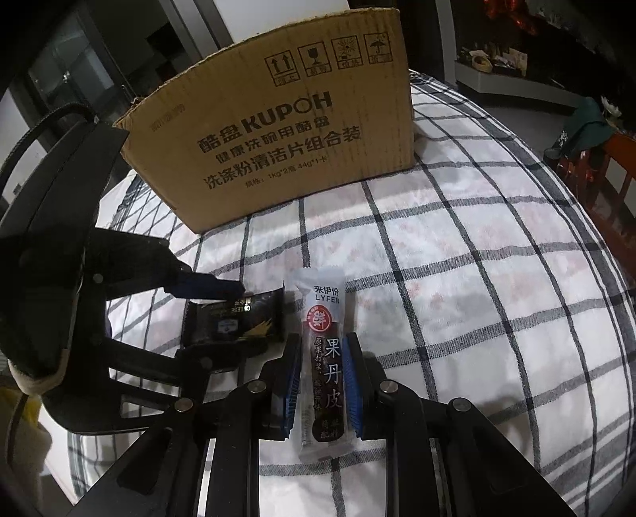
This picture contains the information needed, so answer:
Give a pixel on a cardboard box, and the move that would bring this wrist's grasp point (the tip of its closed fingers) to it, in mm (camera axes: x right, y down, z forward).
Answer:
(286, 139), offset (-27, -136, 32)

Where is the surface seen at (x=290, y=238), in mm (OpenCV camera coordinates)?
(-26, -29, 199)

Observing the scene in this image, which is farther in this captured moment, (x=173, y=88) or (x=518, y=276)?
(x=518, y=276)

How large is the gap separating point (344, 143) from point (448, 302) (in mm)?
139

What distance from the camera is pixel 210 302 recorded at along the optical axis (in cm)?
18.8

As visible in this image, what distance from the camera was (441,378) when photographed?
0.12 metres

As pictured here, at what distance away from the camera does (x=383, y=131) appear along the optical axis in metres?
0.16

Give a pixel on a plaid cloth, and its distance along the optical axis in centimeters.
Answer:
(477,255), 14.8 centimeters

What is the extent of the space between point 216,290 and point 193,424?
11.0 cm

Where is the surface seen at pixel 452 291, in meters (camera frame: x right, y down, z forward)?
(0.084, 0.011, 0.142)

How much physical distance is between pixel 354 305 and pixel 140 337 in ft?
0.70

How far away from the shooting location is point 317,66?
11.4 cm

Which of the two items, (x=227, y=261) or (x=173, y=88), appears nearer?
(x=173, y=88)

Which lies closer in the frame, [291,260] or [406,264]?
[406,264]

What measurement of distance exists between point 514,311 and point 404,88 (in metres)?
0.17

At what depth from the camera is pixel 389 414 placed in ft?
0.22

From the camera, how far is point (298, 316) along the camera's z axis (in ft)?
0.53

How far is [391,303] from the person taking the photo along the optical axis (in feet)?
0.49

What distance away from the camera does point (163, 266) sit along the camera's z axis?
0.438ft

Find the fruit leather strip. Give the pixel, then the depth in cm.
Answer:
[324,358], 11.0 cm
